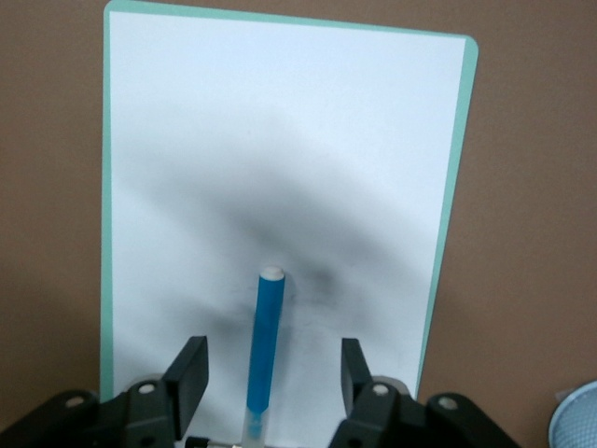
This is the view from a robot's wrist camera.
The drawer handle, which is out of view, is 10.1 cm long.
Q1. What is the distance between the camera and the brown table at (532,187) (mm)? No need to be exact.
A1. roughly 225 mm

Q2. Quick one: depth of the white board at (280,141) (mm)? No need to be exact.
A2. roughly 223 mm

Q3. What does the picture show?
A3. A black two-fingered gripper is over a white board with a green border and a blue marker, on a brown surface.

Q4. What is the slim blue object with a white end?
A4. It looks like a marker.

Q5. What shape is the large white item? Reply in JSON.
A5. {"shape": "rectangle"}

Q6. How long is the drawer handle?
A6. 10.1 cm long

